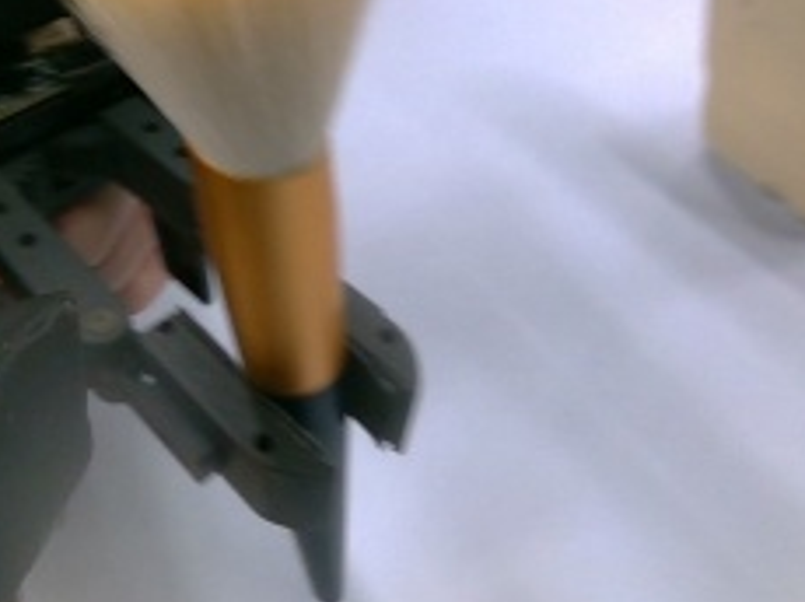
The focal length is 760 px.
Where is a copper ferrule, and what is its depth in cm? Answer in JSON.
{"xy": [271, 232], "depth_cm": 9.9}
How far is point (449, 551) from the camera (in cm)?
23.4
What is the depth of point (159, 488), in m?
0.276
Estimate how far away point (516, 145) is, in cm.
34.8
